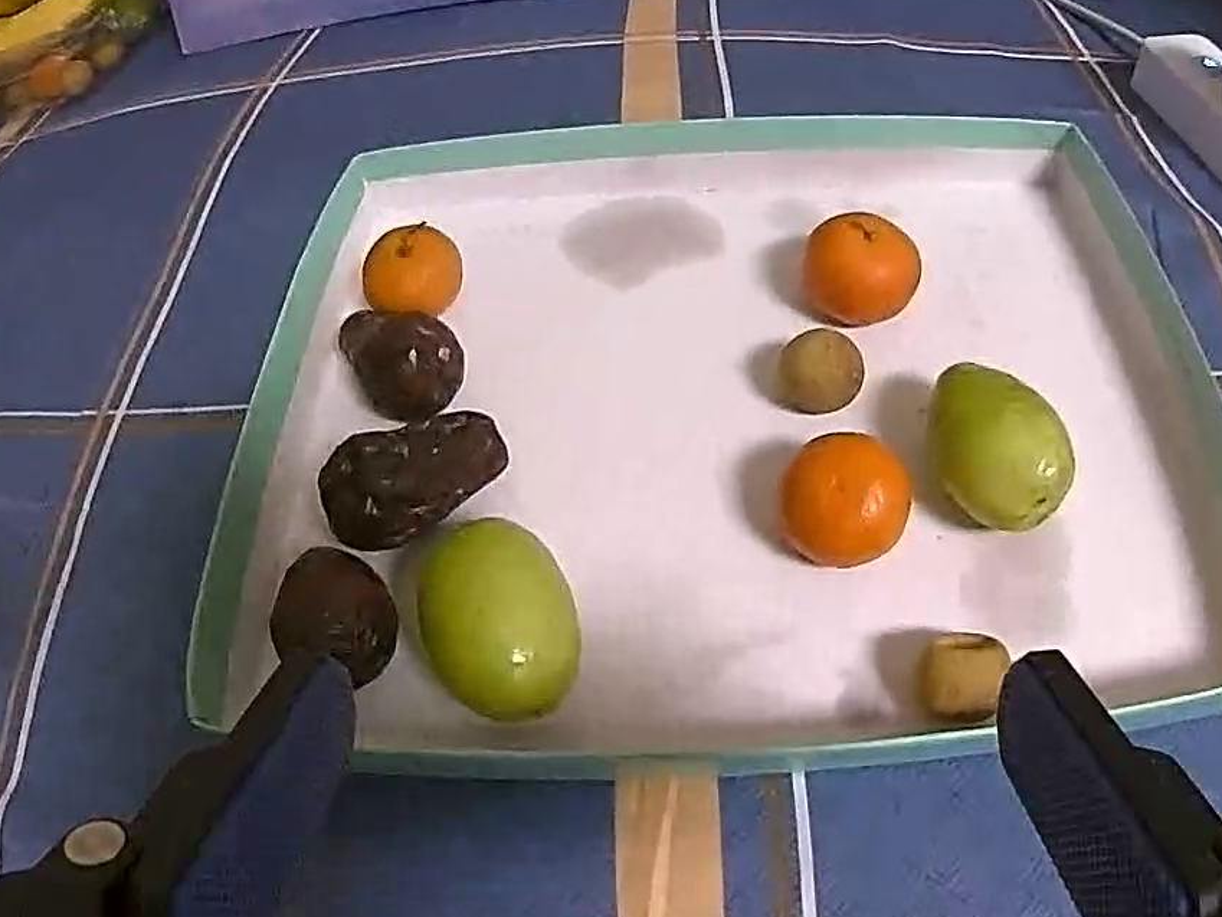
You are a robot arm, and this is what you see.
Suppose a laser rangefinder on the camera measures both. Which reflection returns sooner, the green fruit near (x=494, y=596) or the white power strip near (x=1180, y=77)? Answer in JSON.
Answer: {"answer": "the green fruit"}
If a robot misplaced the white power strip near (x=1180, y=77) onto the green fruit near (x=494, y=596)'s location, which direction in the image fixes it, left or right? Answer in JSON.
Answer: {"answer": "right"}
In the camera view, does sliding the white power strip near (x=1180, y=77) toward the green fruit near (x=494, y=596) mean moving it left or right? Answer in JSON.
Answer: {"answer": "left"}
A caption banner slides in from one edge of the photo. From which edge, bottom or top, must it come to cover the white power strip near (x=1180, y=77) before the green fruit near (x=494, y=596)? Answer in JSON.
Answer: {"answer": "top"}
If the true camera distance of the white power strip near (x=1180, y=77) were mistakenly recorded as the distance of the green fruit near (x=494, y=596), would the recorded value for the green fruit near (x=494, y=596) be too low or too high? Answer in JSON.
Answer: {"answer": "too high"}
